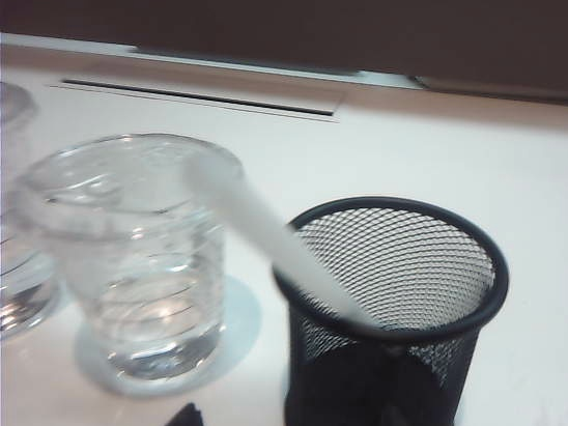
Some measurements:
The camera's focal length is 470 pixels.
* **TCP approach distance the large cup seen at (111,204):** 9.7cm
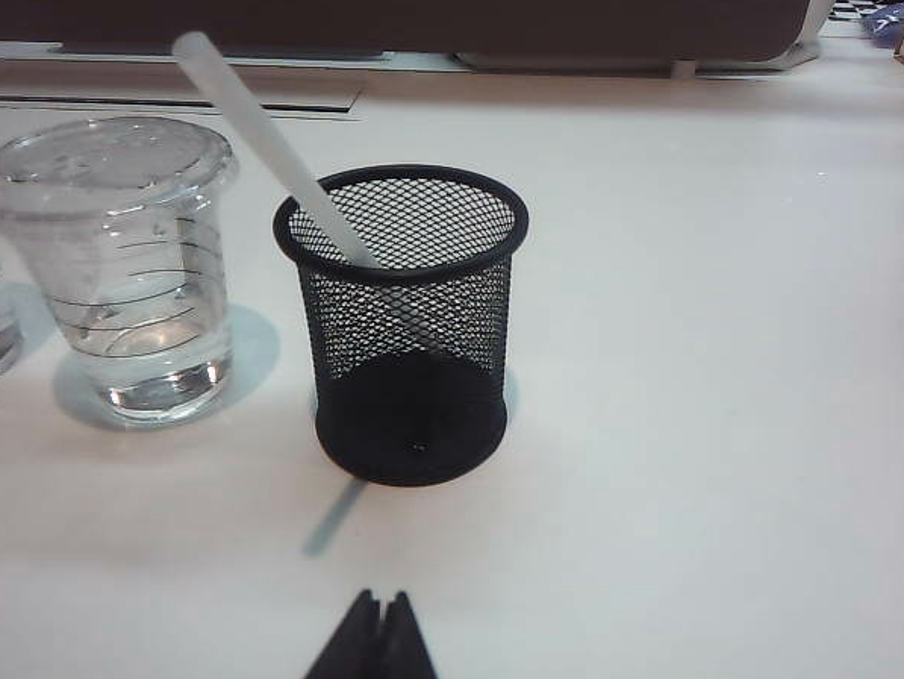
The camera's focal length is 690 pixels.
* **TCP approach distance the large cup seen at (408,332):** 14.0cm
